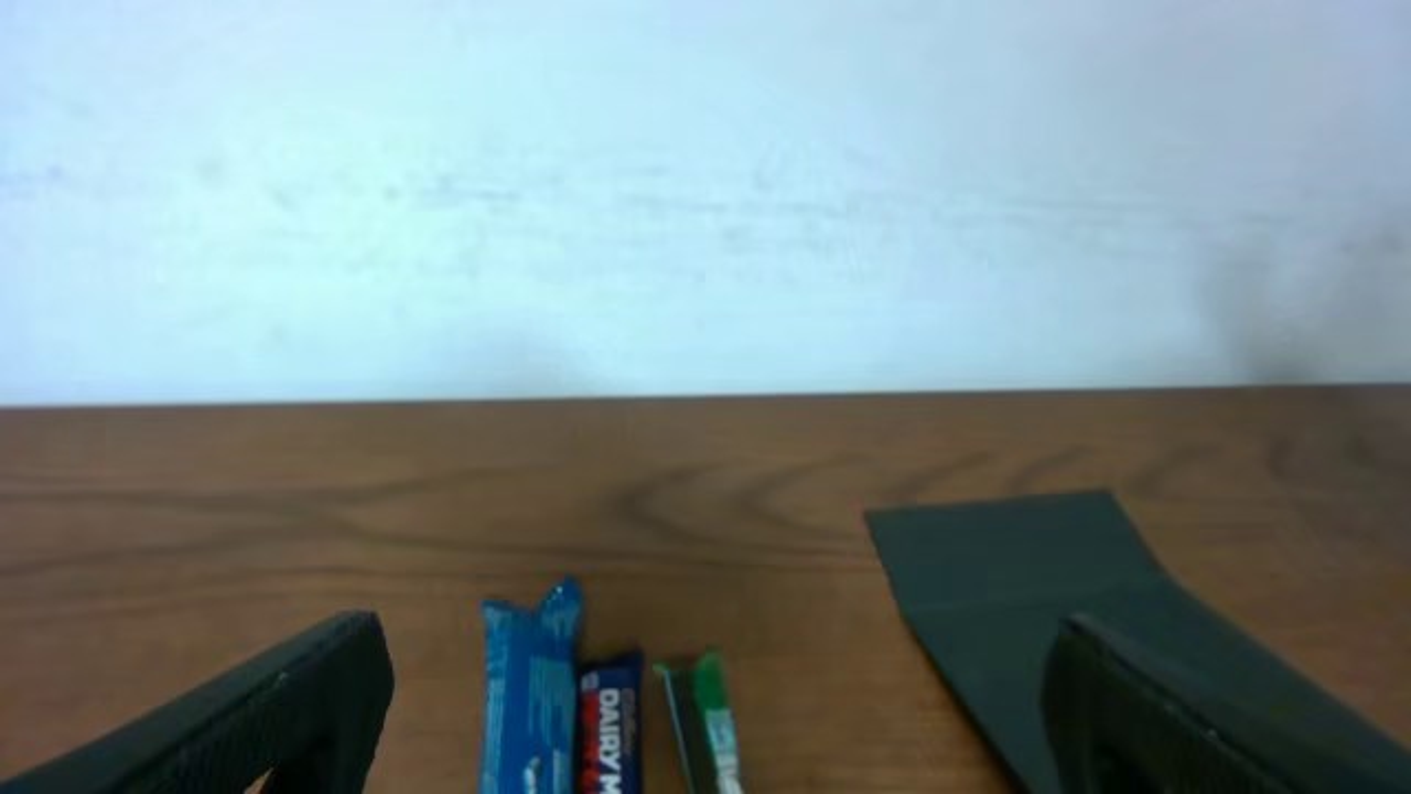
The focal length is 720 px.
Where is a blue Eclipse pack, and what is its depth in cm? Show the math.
Position in the image: (532, 636)
Edge pixels: (487, 686), (575, 687)
Size in pixels = √((575 − 487)² + (687 − 686)²) = 88 px
Physical size ≈ 4.3 cm
Depth = focal length × physical size ÷ size in pixels = 720 × 4.3 ÷ 88 = 35.2 cm
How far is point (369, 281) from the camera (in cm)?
50.1
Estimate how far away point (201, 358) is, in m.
0.53
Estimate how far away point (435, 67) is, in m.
0.42
